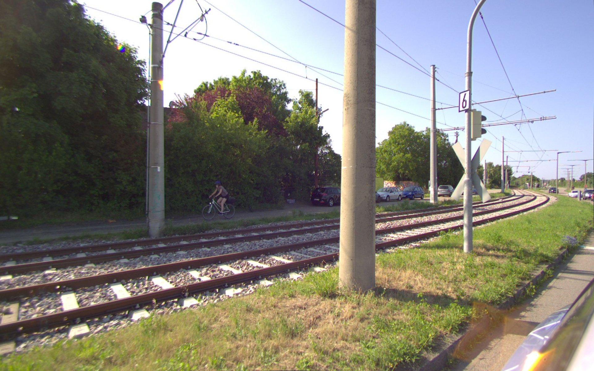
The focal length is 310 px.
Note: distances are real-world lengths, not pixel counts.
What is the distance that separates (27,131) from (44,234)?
4.24 m

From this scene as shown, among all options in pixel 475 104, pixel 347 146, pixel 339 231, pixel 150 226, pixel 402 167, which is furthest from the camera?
pixel 402 167

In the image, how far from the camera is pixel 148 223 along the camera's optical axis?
9844mm

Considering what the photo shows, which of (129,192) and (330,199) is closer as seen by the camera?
(129,192)

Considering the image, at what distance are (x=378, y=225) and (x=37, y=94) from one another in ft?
53.3

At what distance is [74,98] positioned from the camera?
13497mm

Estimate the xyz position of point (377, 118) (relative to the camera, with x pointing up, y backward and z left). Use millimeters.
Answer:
(800, -3997, -1106)

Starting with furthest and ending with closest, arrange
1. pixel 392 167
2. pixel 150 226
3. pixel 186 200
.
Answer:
pixel 392 167
pixel 186 200
pixel 150 226

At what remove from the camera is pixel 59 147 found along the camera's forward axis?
42.2 ft

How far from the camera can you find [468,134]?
20.6 feet

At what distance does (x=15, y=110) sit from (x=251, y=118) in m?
14.8

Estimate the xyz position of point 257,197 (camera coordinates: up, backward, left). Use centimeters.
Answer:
(-104, -2207, 257)

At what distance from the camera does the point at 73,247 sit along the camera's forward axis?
8.10 metres

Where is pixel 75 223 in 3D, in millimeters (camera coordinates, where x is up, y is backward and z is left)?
(-1756, -13464, 9528)

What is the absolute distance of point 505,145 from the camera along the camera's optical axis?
54.6 m

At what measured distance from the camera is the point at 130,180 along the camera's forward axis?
1494 cm

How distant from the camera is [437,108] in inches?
970

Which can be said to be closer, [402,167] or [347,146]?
[347,146]

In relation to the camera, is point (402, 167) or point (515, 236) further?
point (402, 167)

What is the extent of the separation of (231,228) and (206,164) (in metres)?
6.14

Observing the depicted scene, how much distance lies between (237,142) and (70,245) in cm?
1005

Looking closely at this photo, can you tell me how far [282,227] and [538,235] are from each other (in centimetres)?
798

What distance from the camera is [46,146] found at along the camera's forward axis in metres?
12.9
